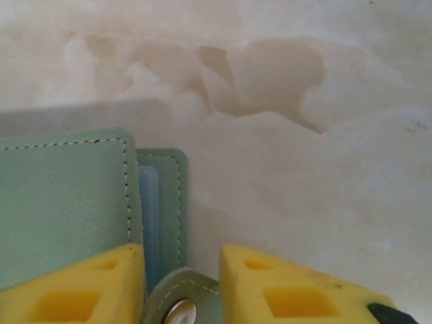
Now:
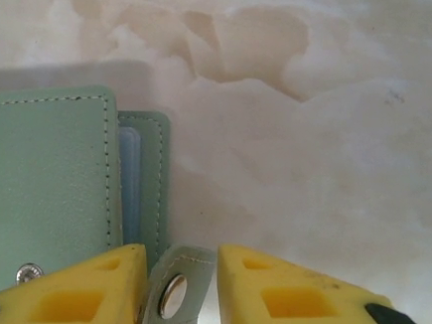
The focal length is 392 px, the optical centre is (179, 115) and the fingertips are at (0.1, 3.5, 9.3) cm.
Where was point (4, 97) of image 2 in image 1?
[24, 142]
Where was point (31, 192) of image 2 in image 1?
[52, 236]
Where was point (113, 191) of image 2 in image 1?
[135, 232]
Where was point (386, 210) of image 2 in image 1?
[414, 241]
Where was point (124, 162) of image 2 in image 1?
[144, 201]
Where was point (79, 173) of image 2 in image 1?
[101, 215]
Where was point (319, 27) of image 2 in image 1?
[334, 57]
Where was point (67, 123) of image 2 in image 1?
[85, 167]
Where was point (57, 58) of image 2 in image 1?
[73, 97]
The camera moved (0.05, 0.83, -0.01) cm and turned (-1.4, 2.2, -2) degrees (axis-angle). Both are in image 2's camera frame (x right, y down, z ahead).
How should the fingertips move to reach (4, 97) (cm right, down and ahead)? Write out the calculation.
In image 1: (24, 142)
Lens distortion: small
With the camera's turn undone = (24, 142) rotated by (1.4, -2.2, 2) degrees = (6, 127)
Parallax in y = 127 - 97 = 30 px
Pixels from centre = 127 - 115 = 12 px
Depth = (focal length × move down - pixels from centre × move ahead) / parallax = (392 × 0.83 - 12 × (-0.01)) / 30 = (325.36 - (-0.12)) / 30 = 325.48 / 30 = 10.8 cm
Right of the camera = (x - centre x) × depth / focal length = (4 - 179) × 10.8 / 392 = -4.8 cm
Down from the camera = (y - centre y) × depth / focal length = (97 - 115) × 10.8 / 392 = -0.5 cm
From the fingertips = (right, down, depth) - fingertips = (-4.8, -0.5, 10.8) - (0.1, 3.5, 9.3) = (-4.9, -4.0, 1.5) cm
Between the fingers? no
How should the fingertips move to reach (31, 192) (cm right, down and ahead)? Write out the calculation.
In image 1: (52, 236)
Lens distortion: small
With the camera's turn undone = (52, 236) rotated by (1.4, -2.2, 2) degrees = (32, 222)
Parallax in y = 222 - 192 = 30 px
Pixels from centre = 222 - 115 = 107 px
Depth = (focal length × move down - pixels from centre × move ahead) / parallax = (392 × 0.83 - 107 × (-0.01)) / 30 = (325.36 - (-1.07)) / 30 = 326.43 / 30 = 10.9 cm
Right of the camera = (x - centre x) × depth / focal length = (31 - 179) × 10.9 / 392 = -4.1 cm
Down from the camera = (y - centre y) × depth / focal length = (192 - 115) × 10.9 / 392 = 2.1 cm
From the fingertips = (right, down, depth) - fingertips = (-4.1, 2.1, 10.9) - (0.1, 3.5, 9.3) = (-4.2, -1.4, 1.6) cm
Between the fingers? no
